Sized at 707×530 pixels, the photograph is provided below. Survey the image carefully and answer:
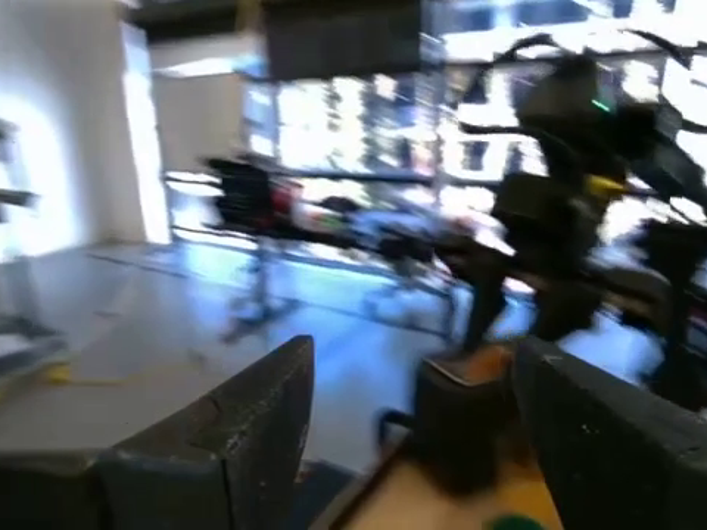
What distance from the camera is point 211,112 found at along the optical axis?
428.6 centimetres

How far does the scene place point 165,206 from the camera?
190.71 inches

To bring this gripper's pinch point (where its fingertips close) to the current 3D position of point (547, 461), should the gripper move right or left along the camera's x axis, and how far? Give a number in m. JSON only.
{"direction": "right", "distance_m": 0.023}

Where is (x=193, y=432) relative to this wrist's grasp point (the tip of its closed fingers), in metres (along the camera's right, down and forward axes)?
(-0.035, 0.002, -0.046)

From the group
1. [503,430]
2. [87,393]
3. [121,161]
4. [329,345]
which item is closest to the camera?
[503,430]

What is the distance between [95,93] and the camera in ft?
14.462

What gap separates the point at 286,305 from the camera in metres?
3.634

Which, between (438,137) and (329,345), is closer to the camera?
(329,345)

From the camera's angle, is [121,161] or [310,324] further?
[121,161]

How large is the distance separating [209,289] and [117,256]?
1493 mm

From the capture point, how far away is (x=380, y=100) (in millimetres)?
3721

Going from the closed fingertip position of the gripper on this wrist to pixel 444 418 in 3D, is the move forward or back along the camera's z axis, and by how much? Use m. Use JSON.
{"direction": "forward", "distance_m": 0.536}

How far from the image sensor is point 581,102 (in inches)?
12.80

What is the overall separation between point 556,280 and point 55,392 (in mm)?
2912

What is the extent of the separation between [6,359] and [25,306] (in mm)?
427

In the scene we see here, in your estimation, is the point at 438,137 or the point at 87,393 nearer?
the point at 87,393

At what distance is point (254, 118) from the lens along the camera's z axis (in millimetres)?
4158

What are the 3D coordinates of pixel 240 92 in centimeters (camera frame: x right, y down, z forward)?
(-96.0, -148.1, 411.6)

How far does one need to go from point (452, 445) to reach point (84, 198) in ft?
16.052

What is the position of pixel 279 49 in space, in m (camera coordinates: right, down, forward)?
(-0.609, -1.776, 3.949)

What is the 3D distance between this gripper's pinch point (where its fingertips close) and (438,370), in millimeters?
583

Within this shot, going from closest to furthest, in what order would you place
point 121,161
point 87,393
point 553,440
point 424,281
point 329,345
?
point 553,440, point 87,393, point 329,345, point 424,281, point 121,161

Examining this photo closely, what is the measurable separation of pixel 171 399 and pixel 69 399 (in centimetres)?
54.1

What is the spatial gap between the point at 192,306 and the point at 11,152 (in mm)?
1512

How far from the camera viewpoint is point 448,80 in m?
3.481

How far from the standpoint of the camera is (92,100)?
14.506 feet

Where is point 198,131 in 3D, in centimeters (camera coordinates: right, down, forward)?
(-141.3, -121.5, 439.6)
